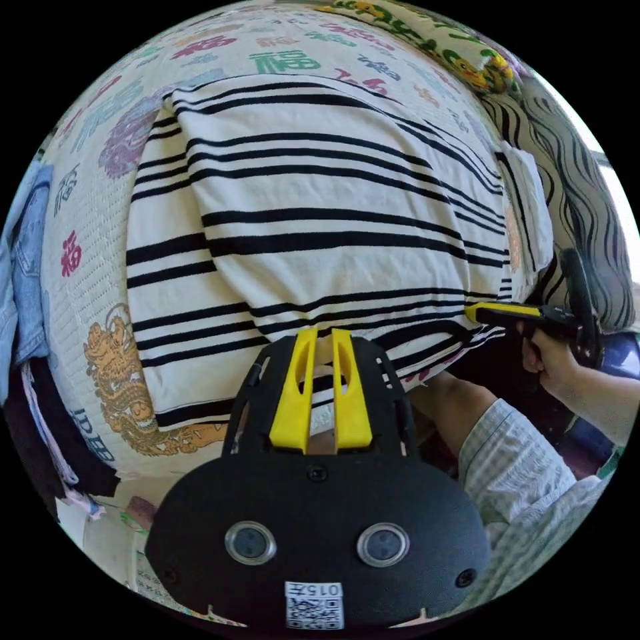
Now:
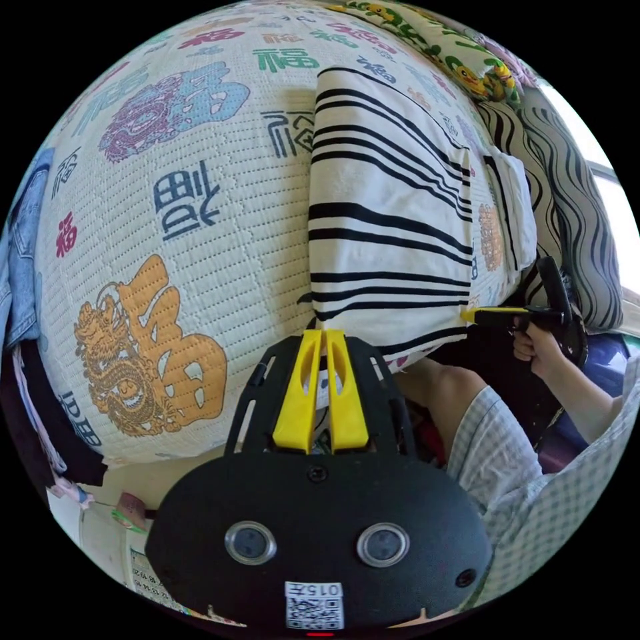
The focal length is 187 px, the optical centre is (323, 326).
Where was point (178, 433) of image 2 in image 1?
[194, 453]
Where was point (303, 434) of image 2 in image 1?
on the gripper
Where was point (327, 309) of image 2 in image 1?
moved
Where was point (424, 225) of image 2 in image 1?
moved
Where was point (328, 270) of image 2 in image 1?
moved
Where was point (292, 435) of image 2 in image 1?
on the gripper
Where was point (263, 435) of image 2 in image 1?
on the gripper
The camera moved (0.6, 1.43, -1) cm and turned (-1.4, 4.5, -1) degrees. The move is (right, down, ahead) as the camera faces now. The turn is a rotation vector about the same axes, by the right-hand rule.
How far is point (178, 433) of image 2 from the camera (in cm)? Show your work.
Match in image 1: (194, 453)
Lens distortion: too large to triangulate
Depth by eye ≈ 14.1 cm
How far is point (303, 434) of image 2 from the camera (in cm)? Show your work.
Match in image 1: it moves with the camera, so can't triangulate
Depth by eye ≈ 6.3 cm
